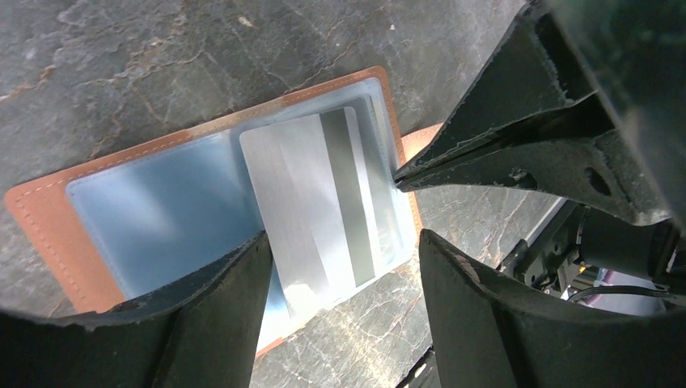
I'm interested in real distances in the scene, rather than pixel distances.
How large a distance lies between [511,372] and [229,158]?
0.123 meters

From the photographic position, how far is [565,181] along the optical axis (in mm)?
92

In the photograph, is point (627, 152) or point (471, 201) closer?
point (627, 152)

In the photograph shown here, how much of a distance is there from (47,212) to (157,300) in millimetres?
71

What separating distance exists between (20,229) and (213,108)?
0.075 meters

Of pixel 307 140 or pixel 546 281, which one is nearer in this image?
pixel 307 140

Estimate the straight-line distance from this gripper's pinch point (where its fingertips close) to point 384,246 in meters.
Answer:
0.036

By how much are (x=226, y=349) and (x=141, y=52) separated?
0.349 ft

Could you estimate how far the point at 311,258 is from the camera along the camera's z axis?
0.505 feet

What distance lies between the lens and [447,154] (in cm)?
13.3

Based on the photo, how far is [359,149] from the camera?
0.165m

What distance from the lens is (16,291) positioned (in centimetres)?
11.5

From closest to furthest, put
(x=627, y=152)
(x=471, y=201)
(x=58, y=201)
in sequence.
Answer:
(x=627, y=152), (x=58, y=201), (x=471, y=201)

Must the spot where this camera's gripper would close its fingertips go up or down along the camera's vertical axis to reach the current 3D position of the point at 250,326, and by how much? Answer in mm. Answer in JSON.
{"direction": "down", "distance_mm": 25}

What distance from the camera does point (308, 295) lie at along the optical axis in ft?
0.514

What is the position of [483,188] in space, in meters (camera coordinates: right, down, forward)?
(0.096, -0.005, 0.247)

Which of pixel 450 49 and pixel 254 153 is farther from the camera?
pixel 450 49

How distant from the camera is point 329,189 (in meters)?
0.156

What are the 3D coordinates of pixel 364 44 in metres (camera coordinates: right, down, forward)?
(0.008, -0.076, 0.176)

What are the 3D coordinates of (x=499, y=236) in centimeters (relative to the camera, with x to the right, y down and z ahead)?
(11.6, 3.2, 26.8)

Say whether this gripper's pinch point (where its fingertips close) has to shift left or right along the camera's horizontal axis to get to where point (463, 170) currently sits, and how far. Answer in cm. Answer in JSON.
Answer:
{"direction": "right", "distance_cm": 4.5}

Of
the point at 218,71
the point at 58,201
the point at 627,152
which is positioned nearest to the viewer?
the point at 627,152

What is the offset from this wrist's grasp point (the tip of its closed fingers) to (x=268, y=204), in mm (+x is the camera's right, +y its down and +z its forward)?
(-31, -15, -4)

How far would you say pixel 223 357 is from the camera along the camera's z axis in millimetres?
91

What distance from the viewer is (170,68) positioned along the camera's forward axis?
0.130 m

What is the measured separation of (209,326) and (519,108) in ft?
0.307

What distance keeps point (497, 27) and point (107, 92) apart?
0.228 metres
